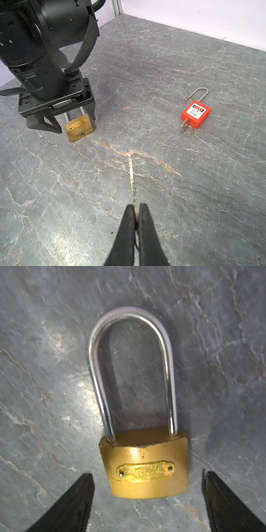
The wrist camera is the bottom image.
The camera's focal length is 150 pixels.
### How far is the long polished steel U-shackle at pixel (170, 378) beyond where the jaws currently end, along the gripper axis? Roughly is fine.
That'd be 2 cm.

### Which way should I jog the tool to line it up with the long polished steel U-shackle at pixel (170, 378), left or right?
The long polished steel U-shackle at pixel (170, 378)? right.

